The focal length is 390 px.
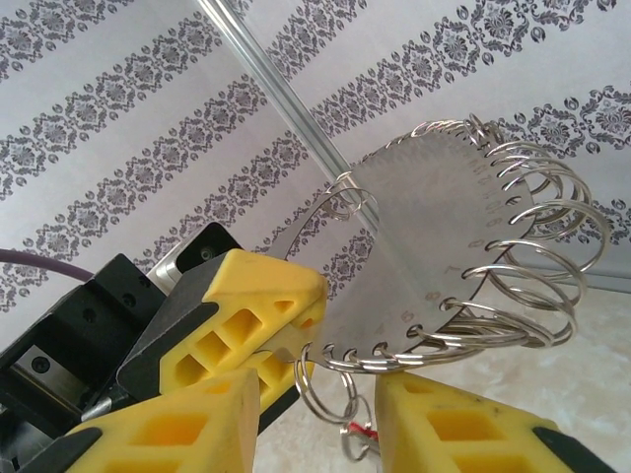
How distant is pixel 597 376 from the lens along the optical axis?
401 mm

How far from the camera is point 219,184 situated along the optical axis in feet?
2.445

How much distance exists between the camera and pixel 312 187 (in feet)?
2.697

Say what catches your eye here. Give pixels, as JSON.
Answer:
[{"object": "keys", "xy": [367, 432]}]

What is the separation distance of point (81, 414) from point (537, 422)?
0.466 feet

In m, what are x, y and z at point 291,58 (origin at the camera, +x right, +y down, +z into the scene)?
(-0.044, -0.326, 0.692)

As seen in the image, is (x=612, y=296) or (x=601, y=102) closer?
(x=601, y=102)

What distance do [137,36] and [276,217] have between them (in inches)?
15.99

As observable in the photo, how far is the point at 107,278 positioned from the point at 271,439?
0.600 metres

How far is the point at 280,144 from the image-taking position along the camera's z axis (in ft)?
2.592

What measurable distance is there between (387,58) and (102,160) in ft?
1.633

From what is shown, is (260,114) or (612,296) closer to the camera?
(612,296)

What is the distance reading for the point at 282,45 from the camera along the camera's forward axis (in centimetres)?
68.3

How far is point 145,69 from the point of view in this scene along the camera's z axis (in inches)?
26.89

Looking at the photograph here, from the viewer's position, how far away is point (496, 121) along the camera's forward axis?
475 millimetres

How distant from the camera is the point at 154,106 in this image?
27.24 inches

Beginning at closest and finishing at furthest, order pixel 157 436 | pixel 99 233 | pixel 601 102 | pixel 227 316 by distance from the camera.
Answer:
pixel 157 436
pixel 227 316
pixel 601 102
pixel 99 233

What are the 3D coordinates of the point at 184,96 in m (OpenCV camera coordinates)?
(-0.241, -0.267, 0.712)
